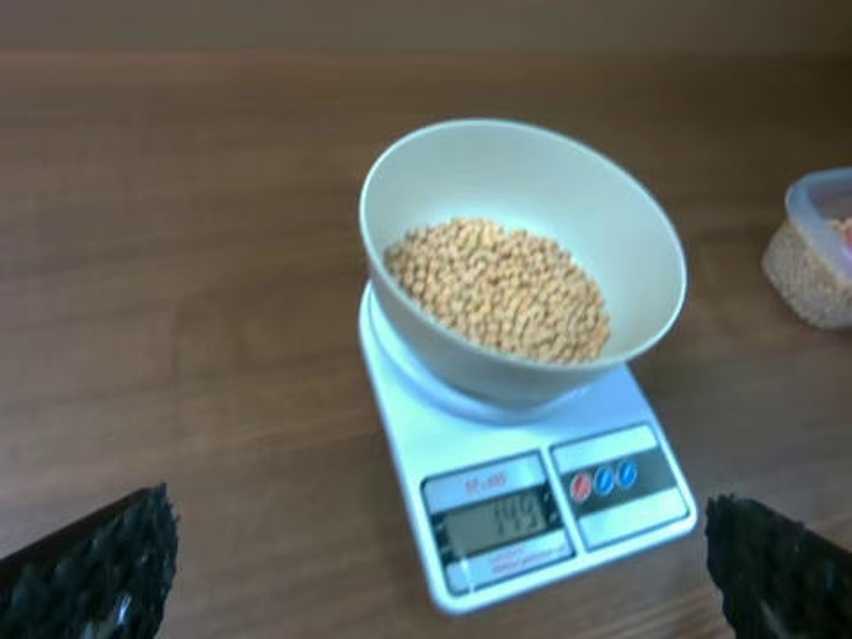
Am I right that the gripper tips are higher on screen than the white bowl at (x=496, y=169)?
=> No.
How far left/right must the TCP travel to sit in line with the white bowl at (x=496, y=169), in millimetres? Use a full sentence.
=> For the fingers to line up with the white bowl at (x=496, y=169), the hand should shift 24 mm to the right.
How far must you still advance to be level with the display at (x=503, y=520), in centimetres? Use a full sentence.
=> Only counting the approach direction, the display at (x=503, y=520) is forward of the fingertip plane by 14.0 cm.
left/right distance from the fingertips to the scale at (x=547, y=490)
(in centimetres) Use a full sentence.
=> To line the gripper up with the scale at (x=547, y=490), it needs to move 4.7 cm to the right.
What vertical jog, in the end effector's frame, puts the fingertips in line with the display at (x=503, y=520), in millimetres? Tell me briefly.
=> It's 140 mm down in the gripper's frame.
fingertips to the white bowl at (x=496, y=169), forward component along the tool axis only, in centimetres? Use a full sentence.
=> Along the tool axis, the white bowl at (x=496, y=169) sits beyond the tool tip by 28.4 cm.
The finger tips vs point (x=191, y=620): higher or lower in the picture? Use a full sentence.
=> In the picture, the finger tips appear higher than point (x=191, y=620).
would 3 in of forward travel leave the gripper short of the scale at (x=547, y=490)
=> yes
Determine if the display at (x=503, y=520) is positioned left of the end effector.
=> no
